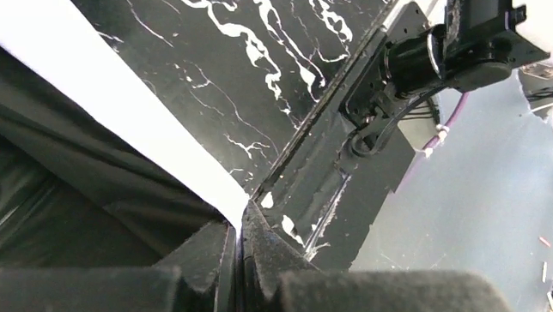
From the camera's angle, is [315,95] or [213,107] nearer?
[213,107]

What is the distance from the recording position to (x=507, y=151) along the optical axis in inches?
22.65

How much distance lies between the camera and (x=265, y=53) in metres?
0.337

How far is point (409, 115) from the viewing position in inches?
17.54

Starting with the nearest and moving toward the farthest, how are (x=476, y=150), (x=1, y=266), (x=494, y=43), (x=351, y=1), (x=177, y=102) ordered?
(x=1, y=266), (x=177, y=102), (x=494, y=43), (x=351, y=1), (x=476, y=150)

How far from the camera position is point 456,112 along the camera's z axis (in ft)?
1.572

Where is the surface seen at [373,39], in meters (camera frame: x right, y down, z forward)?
(0.108, -0.131, 0.428)

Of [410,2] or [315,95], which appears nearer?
[315,95]

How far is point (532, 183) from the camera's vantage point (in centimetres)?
61.2

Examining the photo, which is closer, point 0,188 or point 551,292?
point 0,188

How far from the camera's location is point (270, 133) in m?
0.330

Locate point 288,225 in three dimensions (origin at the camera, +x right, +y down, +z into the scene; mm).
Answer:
(10, 62, 331)

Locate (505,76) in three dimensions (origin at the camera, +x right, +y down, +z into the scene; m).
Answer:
(0.201, -0.070, 0.344)

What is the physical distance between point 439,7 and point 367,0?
14.6 cm

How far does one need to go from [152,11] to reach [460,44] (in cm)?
26.1

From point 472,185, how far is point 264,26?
0.357 m

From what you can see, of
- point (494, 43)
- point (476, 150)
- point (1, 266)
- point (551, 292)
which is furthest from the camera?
point (551, 292)

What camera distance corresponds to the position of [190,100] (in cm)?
28.9

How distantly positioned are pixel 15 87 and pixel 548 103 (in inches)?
29.00

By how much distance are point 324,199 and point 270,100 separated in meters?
0.107

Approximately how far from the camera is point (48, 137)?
0.679 feet

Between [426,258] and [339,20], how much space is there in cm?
28.4

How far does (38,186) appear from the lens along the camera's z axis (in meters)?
0.220
